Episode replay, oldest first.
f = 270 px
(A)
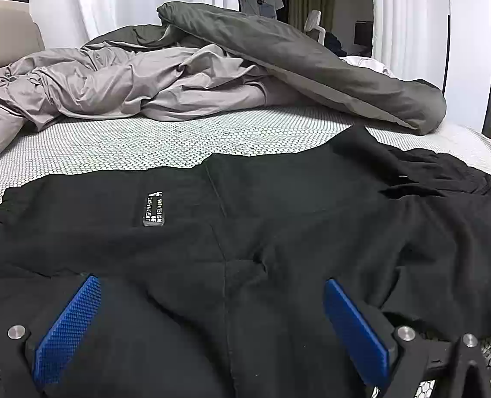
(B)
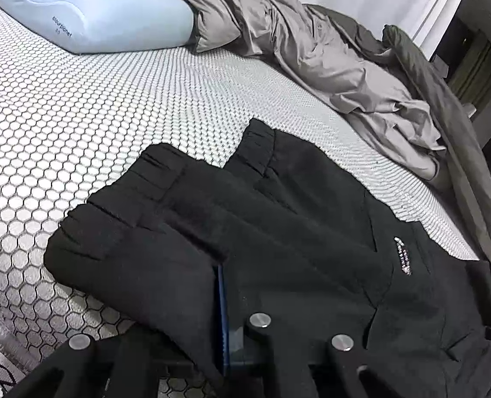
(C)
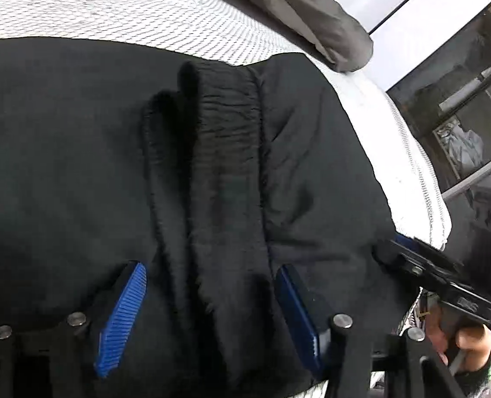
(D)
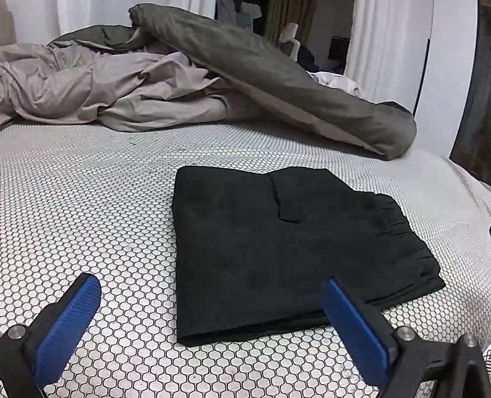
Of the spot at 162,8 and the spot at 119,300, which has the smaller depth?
the spot at 119,300
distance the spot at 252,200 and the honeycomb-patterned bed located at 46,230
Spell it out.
twenty-seven centimetres
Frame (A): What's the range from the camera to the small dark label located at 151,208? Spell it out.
thirty centimetres
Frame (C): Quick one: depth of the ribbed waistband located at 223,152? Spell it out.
thirteen centimetres
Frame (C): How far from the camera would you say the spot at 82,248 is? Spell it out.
nine centimetres
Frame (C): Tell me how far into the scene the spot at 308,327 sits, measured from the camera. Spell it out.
seven centimetres
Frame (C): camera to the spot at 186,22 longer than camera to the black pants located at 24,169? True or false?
true
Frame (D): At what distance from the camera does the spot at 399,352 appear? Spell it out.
six centimetres
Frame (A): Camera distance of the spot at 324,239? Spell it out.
twenty-six centimetres
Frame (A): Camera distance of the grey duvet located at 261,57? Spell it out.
seventy centimetres
